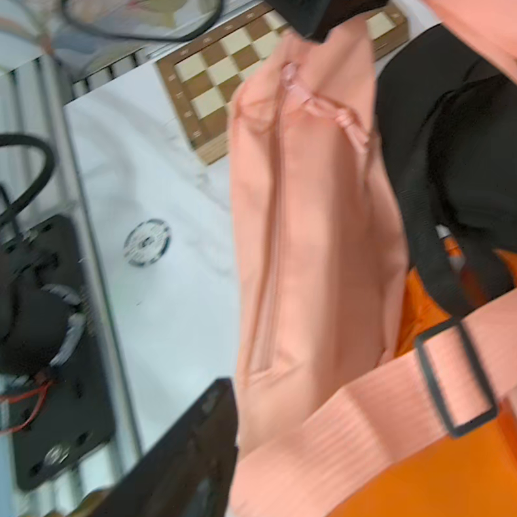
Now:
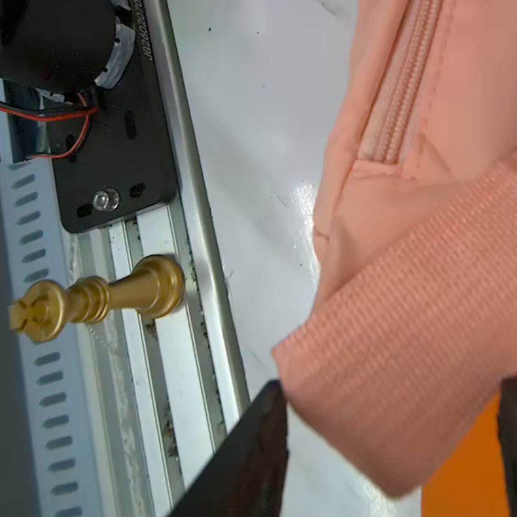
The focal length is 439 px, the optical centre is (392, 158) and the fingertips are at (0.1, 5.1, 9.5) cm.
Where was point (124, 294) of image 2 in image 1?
out of view
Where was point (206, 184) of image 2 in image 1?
[137, 420]
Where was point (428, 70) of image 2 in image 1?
[277, 315]
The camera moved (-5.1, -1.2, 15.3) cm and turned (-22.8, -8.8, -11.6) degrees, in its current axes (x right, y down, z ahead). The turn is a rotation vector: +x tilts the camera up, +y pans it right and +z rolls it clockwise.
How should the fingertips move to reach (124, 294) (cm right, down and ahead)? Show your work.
In image 1: out of view, so can't triangulate
Depth ≈ 20.4 cm
Right of the camera ≈ -12.5 cm
Down from the camera ≈ 5.9 cm
From the fingertips = (right, down, depth) − fingertips = (-12.5, 5.9, 20.4) − (0.1, 5.1, 9.5) = (-12.6, 0.8, 10.9) cm
If I closed now, would that point be between the fingertips? no
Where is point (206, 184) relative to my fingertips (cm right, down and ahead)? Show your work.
In image 1: (137, 420)
Lens distortion: small, but non-square pixels can throw off triangulation
Depth ≈ 23.7 cm
Right of the camera = (x − centre x) × depth / focal length = (206 − 392) × 23.7 / 439 = -10.0 cm
Down from the camera = (y − centre y) × depth / focal length = (184 − 158) × 23.7 / 439 = 1.4 cm
From the fingertips = (right, down, depth) − fingertips = (-10.0, 1.4, 23.7) − (0.1, 5.1, 9.5) = (-10.1, -3.7, 14.2) cm
If I closed now, would that point be between the fingertips? no
